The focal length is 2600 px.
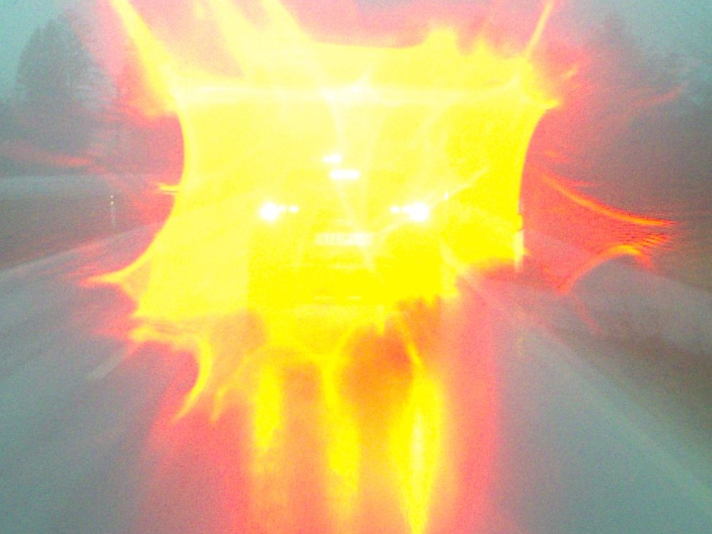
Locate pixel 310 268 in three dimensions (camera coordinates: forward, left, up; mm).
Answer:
(22542, 395, -12)

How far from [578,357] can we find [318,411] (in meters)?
2.64

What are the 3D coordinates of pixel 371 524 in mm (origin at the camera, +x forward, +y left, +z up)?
(22362, -130, -2189)

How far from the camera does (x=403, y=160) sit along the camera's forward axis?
22426 millimetres

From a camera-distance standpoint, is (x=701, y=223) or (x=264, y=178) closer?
(x=701, y=223)

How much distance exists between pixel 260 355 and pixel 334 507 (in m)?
1.45

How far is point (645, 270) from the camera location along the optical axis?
16454mm

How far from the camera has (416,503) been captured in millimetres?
22476

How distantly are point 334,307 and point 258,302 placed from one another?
0.67 metres

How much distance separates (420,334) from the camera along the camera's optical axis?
890 inches

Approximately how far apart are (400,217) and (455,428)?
73.9 inches

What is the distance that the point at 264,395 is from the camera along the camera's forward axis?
22522mm

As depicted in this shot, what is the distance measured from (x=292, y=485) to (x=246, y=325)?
1424 mm

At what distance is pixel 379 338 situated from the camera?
73.9 feet

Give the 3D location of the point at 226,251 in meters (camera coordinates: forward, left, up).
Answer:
(22.49, 1.12, 0.14)

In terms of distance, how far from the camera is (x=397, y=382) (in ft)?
74.3

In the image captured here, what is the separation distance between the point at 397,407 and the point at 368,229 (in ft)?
5.11

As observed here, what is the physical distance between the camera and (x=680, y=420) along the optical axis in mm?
16378

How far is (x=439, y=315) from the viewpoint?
2252 cm

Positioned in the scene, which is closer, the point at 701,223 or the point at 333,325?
the point at 701,223
